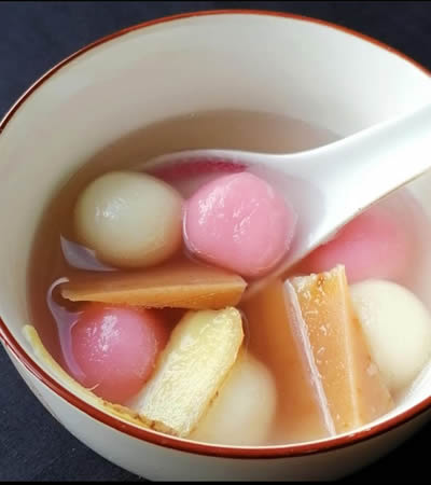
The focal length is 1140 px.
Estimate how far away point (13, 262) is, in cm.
25.5
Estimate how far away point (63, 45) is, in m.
0.319
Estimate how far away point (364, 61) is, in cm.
27.8
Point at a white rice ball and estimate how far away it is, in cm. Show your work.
Pixel: (129, 219)
Edges: (75, 207), (181, 230)
Apparent size = sqrt((181 - 75)**2 + (230 - 207)**2) = 108 px
True size ~ 2.6 cm
Depth = focal length * true size / apparent size = 1140 * 2.6 / 108 = 27.4 cm
